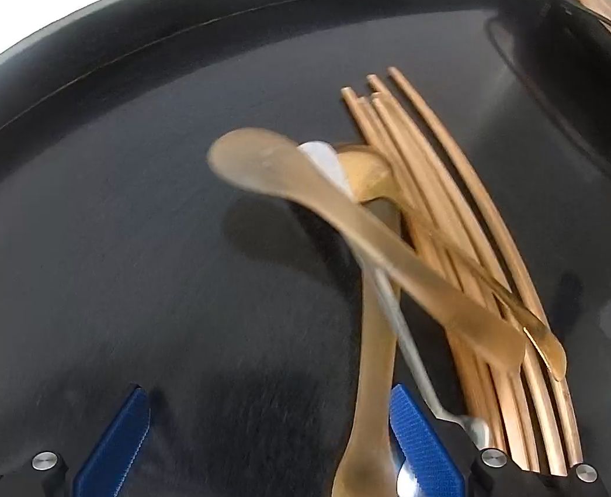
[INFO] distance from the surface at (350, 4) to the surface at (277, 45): 0.11 meters
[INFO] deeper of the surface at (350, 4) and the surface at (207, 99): the surface at (350, 4)
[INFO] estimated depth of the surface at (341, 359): 0.14 meters
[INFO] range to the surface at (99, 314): 0.13 meters
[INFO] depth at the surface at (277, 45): 0.22 meters
